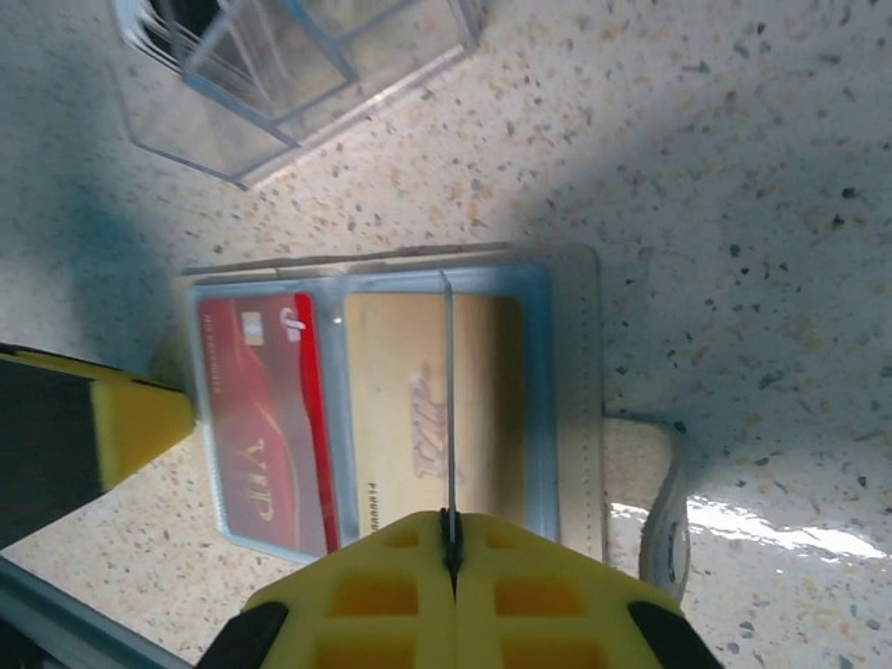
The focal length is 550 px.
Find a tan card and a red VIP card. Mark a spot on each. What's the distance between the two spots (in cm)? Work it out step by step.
Tan card: at (395, 331), depth ≈ 14.9 cm
Red VIP card: at (258, 340), depth ≈ 17.5 cm
Gap across the image ≈ 4.7 cm
Depth gap = 17.5 - 14.9 = 2.6 cm
Total distance = √(gap across the image² + depth gap²) = √(4.7² + 2.6²) = 5.4 cm
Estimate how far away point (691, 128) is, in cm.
11.2
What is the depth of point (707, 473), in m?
0.12
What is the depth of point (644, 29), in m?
0.11
